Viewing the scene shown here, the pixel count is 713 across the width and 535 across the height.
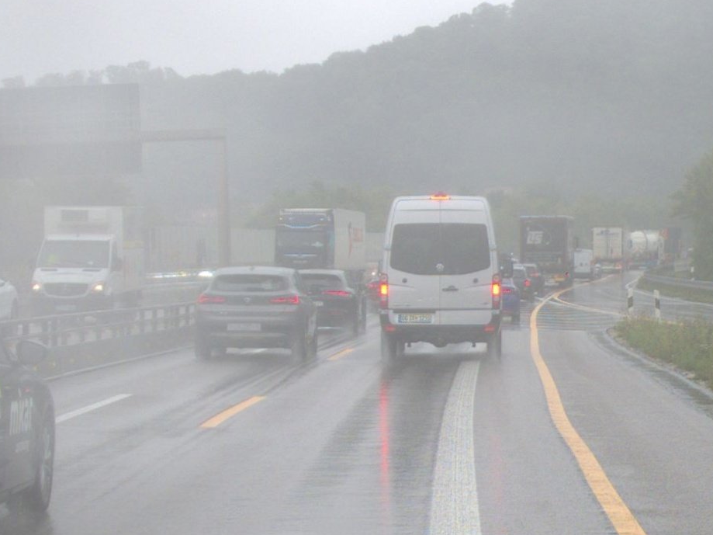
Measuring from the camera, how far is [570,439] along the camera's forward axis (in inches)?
906

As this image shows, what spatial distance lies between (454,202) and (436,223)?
0.49m

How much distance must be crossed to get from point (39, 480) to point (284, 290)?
98.1 feet

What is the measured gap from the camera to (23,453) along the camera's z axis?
40.9ft

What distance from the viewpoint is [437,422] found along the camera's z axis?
4195 cm

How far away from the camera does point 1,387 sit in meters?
12.5

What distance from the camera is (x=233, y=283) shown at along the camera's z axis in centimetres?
4234

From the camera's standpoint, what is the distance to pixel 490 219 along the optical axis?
4196 centimetres

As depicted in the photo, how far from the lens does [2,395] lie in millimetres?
12458

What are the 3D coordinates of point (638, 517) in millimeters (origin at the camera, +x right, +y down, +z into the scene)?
(1719, 1515, 16168)

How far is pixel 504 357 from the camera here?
4168 centimetres

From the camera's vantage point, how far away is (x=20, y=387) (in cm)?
1251

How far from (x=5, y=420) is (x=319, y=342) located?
1111 inches

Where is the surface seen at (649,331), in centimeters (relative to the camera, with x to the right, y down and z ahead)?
(615, 134, 5555)

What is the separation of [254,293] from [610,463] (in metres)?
22.6

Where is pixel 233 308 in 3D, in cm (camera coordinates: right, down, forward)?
(-193, 65, 4217)
